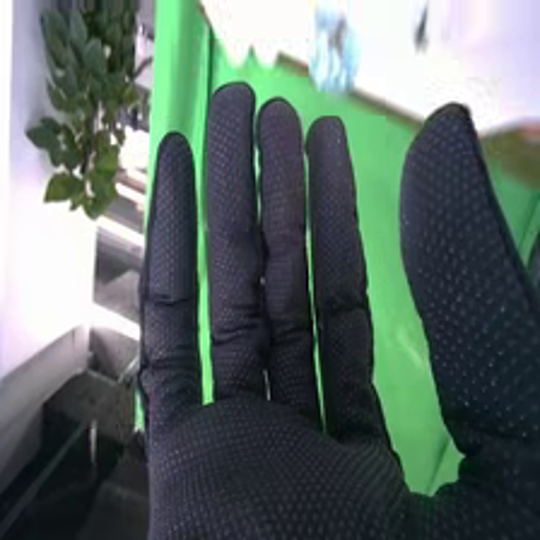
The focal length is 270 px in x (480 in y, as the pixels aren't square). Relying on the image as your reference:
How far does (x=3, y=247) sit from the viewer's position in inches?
87.33

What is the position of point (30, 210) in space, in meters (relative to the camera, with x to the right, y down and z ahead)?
(-2.148, -0.286, 2.392)

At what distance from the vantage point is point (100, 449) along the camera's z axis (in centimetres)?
255.7

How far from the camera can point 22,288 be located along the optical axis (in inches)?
96.27

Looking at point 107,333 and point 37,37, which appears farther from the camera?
point 107,333

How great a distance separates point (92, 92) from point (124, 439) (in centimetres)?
183.1

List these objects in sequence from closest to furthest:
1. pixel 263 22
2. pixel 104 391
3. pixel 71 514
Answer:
pixel 263 22 → pixel 71 514 → pixel 104 391

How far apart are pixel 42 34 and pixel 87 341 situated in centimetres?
203.7

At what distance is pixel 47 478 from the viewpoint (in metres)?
2.30

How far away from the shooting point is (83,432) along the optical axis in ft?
8.44

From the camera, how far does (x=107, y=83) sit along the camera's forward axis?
2.35 meters

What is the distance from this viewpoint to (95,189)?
8.582ft

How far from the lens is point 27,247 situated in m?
2.42

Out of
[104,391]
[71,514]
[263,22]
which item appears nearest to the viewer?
[263,22]

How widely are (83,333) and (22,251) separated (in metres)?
1.08

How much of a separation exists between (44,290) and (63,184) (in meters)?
0.70

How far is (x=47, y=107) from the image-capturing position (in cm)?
236.7

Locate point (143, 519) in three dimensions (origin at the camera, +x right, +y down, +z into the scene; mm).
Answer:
(-993, 1089, 2079)

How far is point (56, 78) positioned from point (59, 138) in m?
0.29

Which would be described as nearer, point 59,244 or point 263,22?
point 263,22

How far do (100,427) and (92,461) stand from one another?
264 mm

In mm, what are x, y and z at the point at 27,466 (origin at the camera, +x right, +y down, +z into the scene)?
(-2460, 1123, 2719)

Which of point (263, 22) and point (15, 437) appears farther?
point (15, 437)
